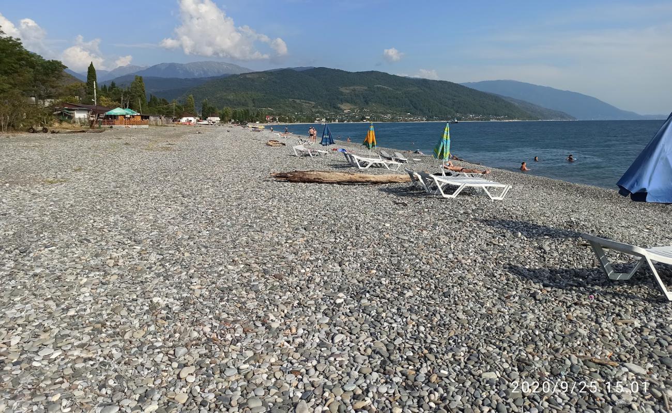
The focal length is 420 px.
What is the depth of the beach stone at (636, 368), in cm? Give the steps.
Opposite edges: (623, 363), (646, 373)
Actual span ~ 22.9 cm
Span in the image = sqrt((646 - 623)**2 + (373 - 363)**2) = 25 px
Distance = focal length * actual span / span in the image = 420 * 22.9 / 25 = 384.7 cm
